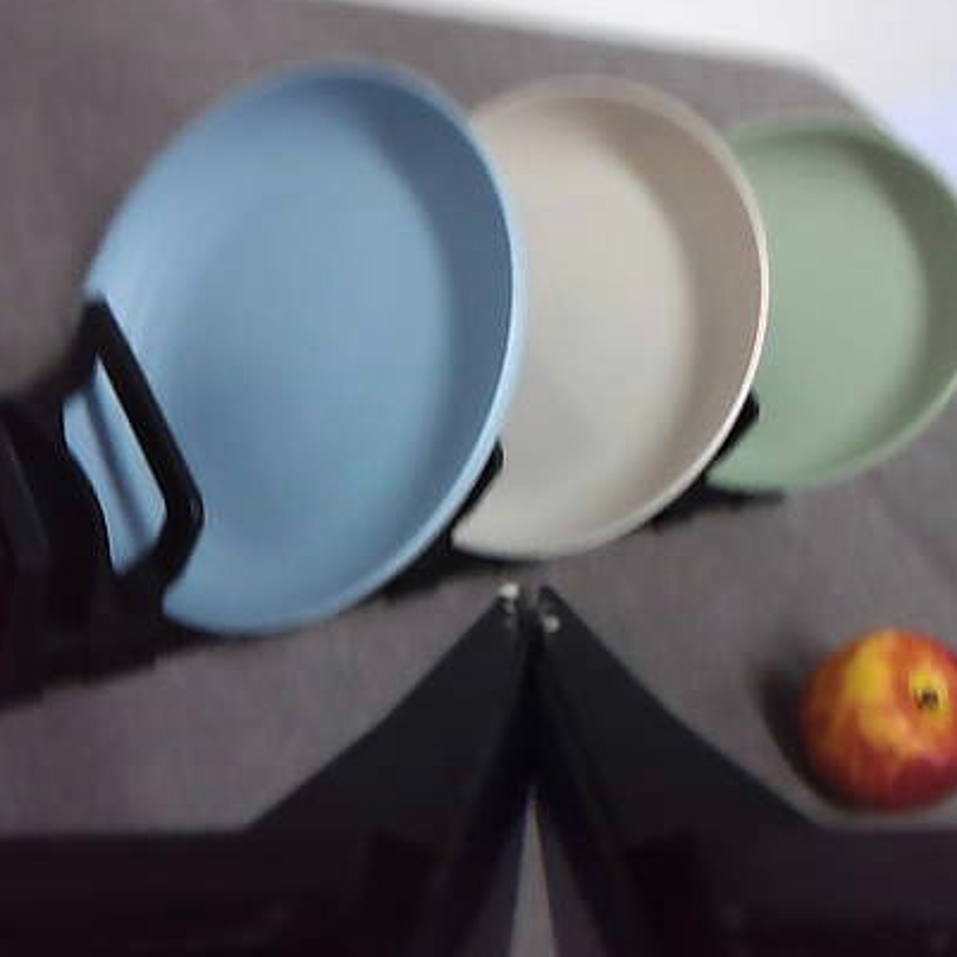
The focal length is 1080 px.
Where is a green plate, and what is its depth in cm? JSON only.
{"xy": [879, 278], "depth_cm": 54.9}
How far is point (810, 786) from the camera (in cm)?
45.9
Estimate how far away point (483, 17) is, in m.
0.907
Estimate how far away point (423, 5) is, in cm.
87.2
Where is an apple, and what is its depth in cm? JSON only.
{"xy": [900, 719], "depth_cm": 42.7}
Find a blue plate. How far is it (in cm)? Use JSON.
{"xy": [306, 270], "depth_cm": 40.2}
